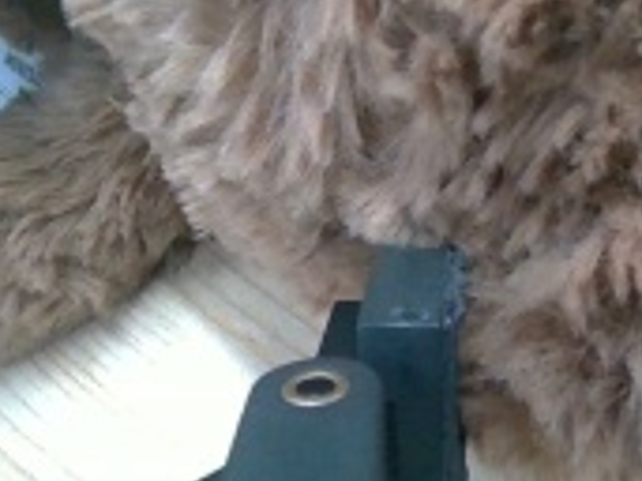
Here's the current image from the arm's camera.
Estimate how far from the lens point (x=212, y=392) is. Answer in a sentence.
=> I'd estimate 16.5cm.
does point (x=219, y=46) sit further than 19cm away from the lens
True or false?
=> false
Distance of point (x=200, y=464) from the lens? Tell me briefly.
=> About 15.4cm from the camera.
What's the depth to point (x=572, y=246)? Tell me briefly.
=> 7.8cm.
